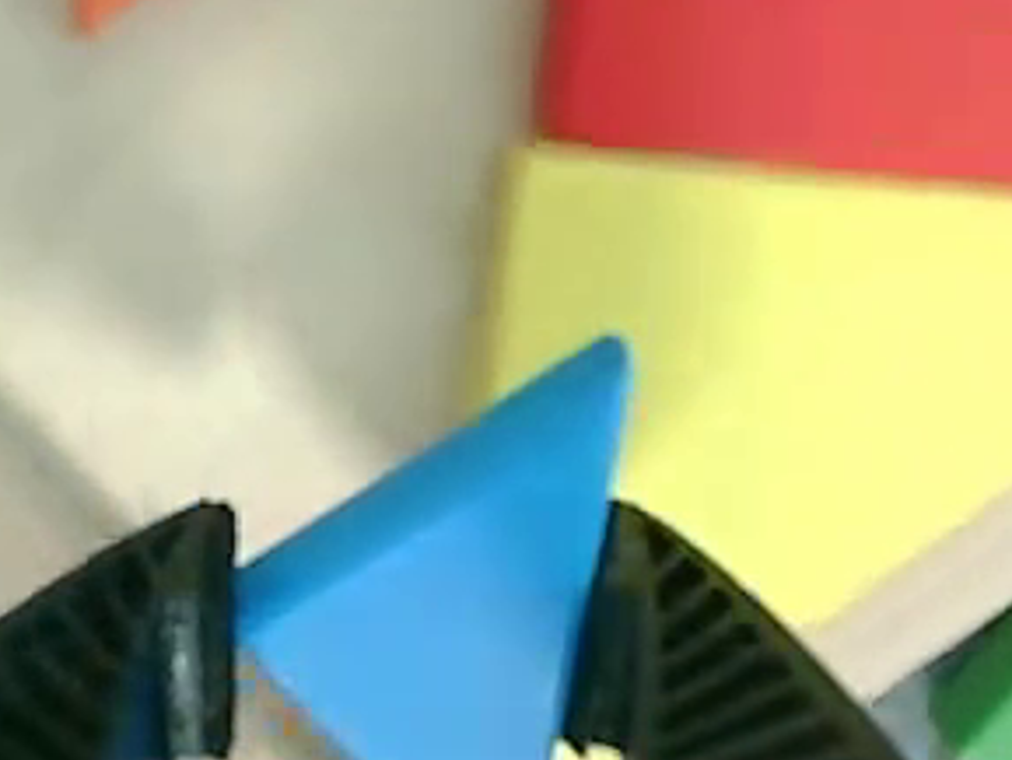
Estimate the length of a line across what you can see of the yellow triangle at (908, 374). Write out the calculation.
True size ≈ 3.5 cm
Endpoints: (889, 580), (927, 182)
Size in the image = √((927 − 889)² + (580 − 182)²) = 400 px
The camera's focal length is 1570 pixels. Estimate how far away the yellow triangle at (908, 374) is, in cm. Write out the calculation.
Distance from the camera = focal length × true size ÷ size in the image = 1570 × 3.5 ÷ 400 = 13.7 cm
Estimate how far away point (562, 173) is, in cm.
12.4
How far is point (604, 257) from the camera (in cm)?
12.6
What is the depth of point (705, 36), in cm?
12.1
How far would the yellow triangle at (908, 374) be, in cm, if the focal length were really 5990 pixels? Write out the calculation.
Distance from the camera = focal length × true size ÷ size in the image = 5990 × 3.5 ÷ 400 = 52.4 cm
